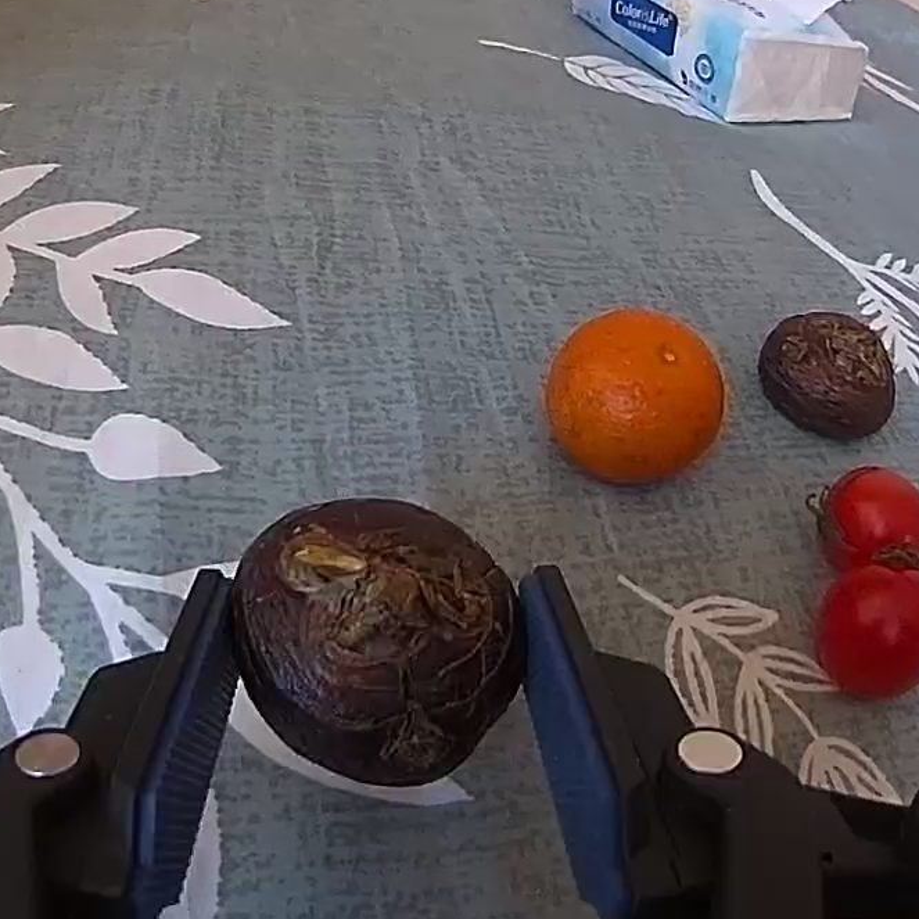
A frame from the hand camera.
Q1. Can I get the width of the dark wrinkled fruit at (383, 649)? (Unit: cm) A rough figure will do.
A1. 4cm wide.

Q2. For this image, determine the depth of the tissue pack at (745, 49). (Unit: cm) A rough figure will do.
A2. The tissue pack at (745, 49) sits about 31cm away.

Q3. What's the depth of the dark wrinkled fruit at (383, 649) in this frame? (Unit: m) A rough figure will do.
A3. Close to 0.10m.

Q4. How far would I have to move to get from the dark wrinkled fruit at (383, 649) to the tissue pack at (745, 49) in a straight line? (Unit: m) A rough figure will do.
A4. I'd say 0.30m.

